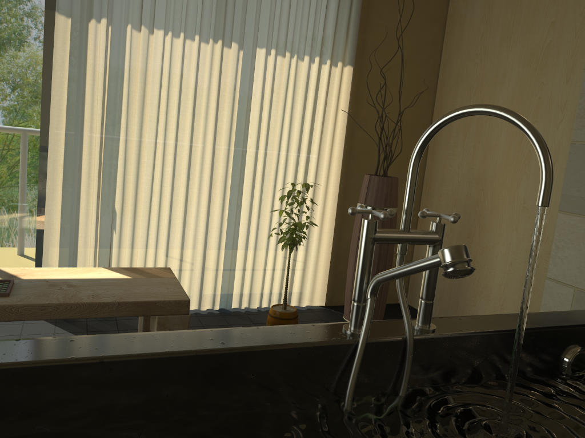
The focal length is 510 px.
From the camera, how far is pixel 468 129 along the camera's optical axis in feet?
10.7

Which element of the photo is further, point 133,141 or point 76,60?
point 133,141

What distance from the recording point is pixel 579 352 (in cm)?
120

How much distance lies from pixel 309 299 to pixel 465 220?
3.76 ft

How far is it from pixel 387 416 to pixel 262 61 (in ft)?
8.14

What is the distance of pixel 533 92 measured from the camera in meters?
2.82

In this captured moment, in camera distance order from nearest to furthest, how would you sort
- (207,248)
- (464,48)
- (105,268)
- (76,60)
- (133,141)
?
(105,268), (76,60), (133,141), (207,248), (464,48)

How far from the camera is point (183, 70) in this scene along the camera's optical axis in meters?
2.85

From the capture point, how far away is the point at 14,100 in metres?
2.74

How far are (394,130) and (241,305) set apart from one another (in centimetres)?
144

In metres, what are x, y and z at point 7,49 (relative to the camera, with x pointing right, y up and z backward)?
(-1.51, 0.86, -2.69)

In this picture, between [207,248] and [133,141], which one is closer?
[133,141]

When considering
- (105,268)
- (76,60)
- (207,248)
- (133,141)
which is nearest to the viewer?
(105,268)

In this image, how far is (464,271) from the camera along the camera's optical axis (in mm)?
793

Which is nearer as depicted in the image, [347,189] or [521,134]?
[521,134]

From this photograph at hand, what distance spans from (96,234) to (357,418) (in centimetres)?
227

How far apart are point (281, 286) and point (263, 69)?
4.51 ft

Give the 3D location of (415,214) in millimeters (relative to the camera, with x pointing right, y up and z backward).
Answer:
(892, -21, -3689)

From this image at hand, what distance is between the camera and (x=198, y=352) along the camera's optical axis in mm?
835

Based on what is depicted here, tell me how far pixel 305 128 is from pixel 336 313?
49.1 inches

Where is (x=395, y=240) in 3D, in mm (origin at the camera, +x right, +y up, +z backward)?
(200, -57, -988)

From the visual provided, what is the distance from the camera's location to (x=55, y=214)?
2.71 metres

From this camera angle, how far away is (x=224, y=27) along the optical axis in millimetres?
2894
